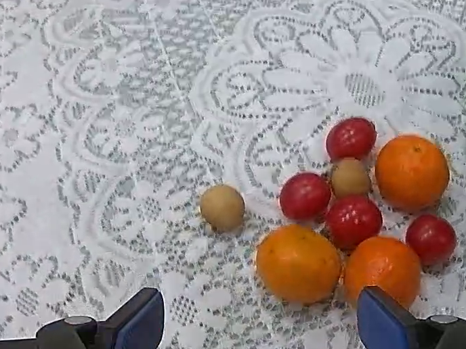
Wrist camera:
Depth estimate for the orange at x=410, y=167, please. 286 mm
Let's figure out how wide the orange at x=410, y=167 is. 45 mm
